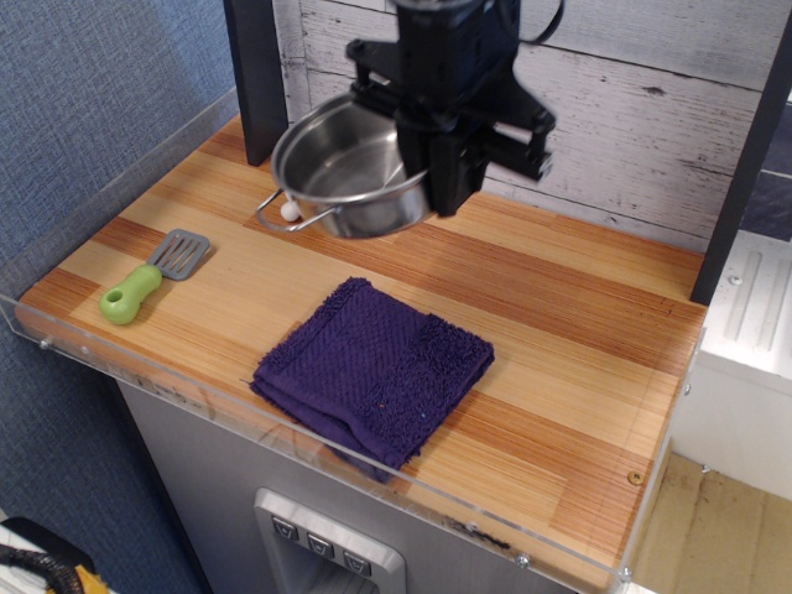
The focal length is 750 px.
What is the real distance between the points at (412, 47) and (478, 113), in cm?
3.6
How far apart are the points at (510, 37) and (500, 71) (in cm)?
1.4
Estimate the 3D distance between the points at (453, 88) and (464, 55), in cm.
1.3
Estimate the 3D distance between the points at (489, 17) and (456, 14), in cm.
2.7
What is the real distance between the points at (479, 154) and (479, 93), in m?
0.027
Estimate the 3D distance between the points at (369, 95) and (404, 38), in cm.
5.2
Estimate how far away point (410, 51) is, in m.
0.297
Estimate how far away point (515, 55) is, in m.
0.318
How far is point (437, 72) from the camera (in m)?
0.294
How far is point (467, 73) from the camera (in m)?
0.296
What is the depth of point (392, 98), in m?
0.337
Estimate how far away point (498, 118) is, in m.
0.293
